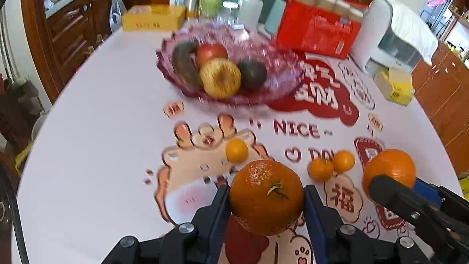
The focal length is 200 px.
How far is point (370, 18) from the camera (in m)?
0.535
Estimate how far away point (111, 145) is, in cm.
24.6
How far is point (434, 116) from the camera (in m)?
1.540
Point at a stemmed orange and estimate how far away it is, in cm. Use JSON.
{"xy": [267, 198], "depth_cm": 10.7}
